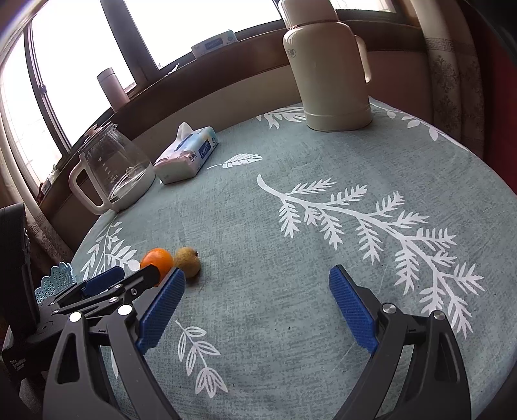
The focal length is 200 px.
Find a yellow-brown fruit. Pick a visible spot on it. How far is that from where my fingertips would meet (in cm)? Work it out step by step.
Where the fingertips would meet: at (258, 268), depth ≈ 12.9 cm
Yellow-brown fruit: at (188, 261), depth ≈ 17.3 cm
Forward = object depth - fingertip depth = 17.3 - 12.9 = 4.4 cm
Right of the fingertips ≈ -6.4 cm
Down from the fingertips ≈ 0.8 cm
Total distance = √(forward² + right² + down²) = √(4.4² + (-6.4)² + 0.8²) = 7.8 cm
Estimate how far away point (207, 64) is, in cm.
41.7
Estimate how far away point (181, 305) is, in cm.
16.1
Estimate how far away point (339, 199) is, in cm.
18.1
